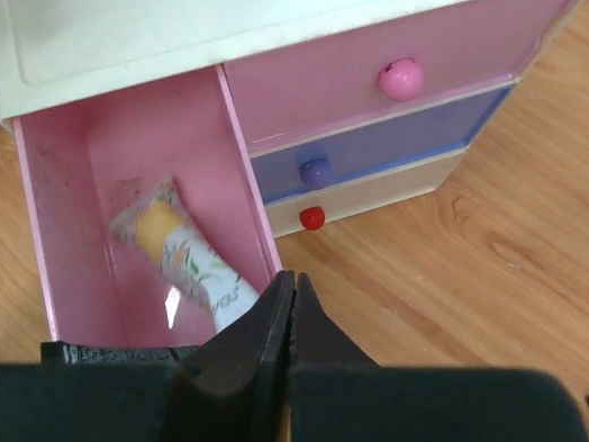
Need depth of the red knob seen at column 310, row 216 from the camera.

about 35.8 centimeters

Give me the width of the round pink knob seen at column 400, row 78, please.

about 1.9 centimeters

What's the range from the camera to the purple knob seen at column 314, row 171?

about 28.0 centimeters

